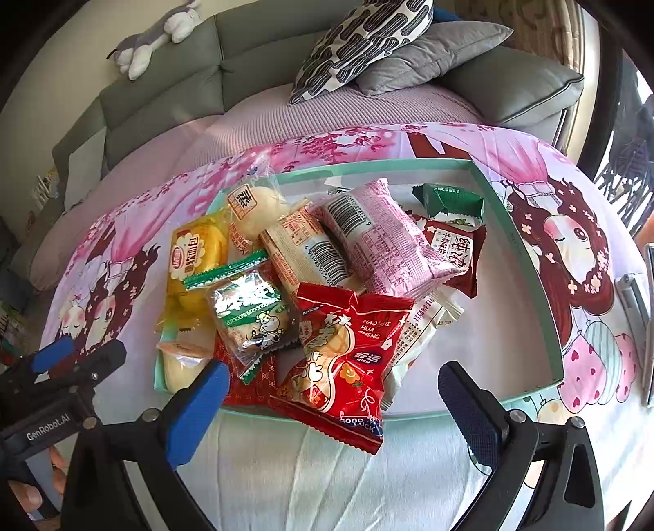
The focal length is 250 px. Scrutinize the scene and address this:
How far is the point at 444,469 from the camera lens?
0.371 feet

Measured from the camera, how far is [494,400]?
69 mm

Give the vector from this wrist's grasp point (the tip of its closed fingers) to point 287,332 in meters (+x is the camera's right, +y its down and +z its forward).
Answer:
(-0.030, -0.007, 0.035)

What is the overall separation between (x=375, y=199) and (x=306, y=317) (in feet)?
0.28

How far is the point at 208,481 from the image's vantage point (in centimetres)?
12.9

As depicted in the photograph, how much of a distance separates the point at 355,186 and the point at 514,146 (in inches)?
11.20

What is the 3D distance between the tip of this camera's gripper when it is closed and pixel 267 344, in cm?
4.7

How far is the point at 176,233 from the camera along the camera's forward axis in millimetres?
180

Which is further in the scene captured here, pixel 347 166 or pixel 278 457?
pixel 347 166

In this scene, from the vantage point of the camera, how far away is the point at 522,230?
7.54 inches

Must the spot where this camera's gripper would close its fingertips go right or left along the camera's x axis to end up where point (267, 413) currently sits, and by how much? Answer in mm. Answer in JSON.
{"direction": "left", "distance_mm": 40}

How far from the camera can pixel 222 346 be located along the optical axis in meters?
0.18

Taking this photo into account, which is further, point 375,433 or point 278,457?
point 278,457

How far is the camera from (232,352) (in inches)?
5.87

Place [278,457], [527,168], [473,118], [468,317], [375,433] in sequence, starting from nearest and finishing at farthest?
[375,433], [278,457], [468,317], [527,168], [473,118]

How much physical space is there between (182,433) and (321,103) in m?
0.56

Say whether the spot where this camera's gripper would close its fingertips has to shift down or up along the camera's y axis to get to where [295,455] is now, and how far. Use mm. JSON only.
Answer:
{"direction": "down", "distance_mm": 71}

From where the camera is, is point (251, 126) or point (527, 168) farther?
point (251, 126)

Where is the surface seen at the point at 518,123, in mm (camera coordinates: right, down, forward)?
(365, -323, 308)

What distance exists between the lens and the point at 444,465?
11.4cm

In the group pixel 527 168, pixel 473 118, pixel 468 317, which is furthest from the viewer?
pixel 473 118

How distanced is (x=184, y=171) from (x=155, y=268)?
11.97 inches

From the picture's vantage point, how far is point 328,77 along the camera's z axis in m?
0.39

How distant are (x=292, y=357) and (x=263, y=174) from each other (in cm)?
16.7

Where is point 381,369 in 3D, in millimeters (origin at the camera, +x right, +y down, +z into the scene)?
(25, 41, 122)

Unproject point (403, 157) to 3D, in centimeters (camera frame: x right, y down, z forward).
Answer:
(9.1, -16.6, 27.9)

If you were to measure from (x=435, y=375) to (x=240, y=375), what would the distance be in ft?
0.41
